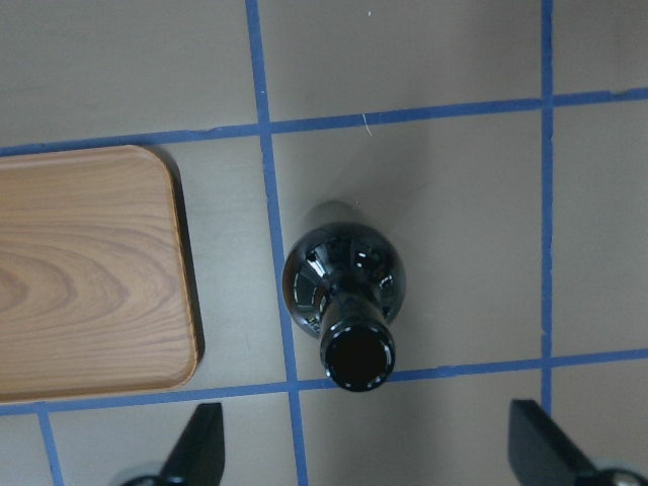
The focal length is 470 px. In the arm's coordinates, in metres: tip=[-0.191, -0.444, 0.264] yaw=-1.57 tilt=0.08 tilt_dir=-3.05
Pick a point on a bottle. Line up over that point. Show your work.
Bottle: pixel (342, 270)
Going straight down, the gripper lands at: (359, 389)
Gap right in the picture ≈ -0.003 m
Gap up in the picture ≈ 0.028 m
Picture right, in the arm's axes = (cos(yaw), sin(yaw)) = (cos(-1.57), sin(-1.57)) = (0.001, -1.000)
Picture up, in the arm's axes = (-sin(yaw), cos(yaw)) = (1.000, 0.001)
Move = gap right × picture right + gap up × picture up = -0.003 × (0.001, -1.000) + 0.028 × (1.000, 0.001) = (0.028, 0.003) m
Target = tip + move = (-0.191, -0.444) + (0.028, 0.003) = (-0.163, -0.441) m
Distance to move = √(0.028² + 0.003²) = 0.028 m
Lined up before the move (within 0.02 m)? 0.028 ≥ 0.02, so no
